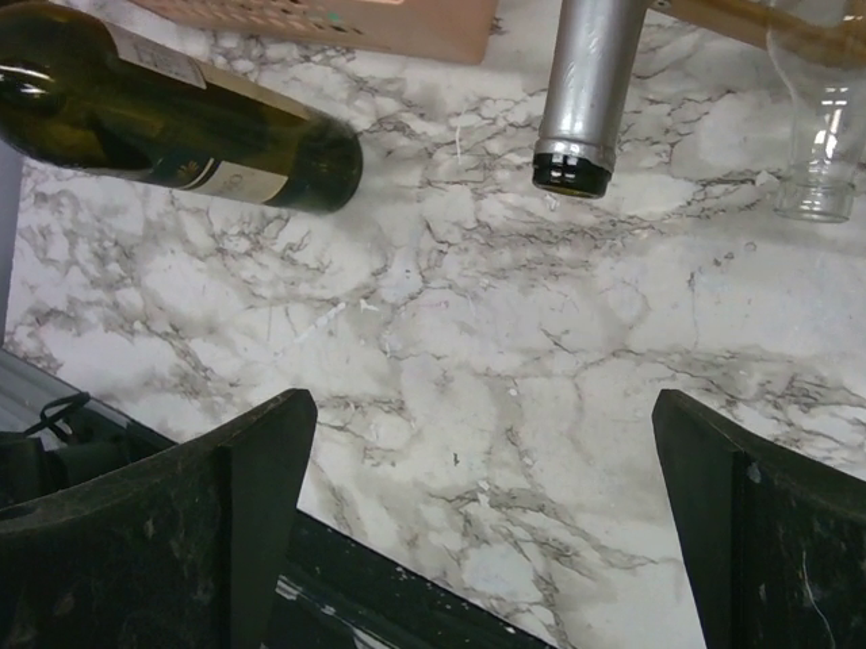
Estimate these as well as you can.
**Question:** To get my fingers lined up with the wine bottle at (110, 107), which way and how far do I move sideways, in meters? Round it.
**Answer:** Left by 0.18 meters.

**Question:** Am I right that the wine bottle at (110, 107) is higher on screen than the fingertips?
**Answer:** Yes.

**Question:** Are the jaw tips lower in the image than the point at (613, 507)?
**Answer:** No.

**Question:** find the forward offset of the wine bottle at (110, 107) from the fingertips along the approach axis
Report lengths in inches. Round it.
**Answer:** About 7 inches.

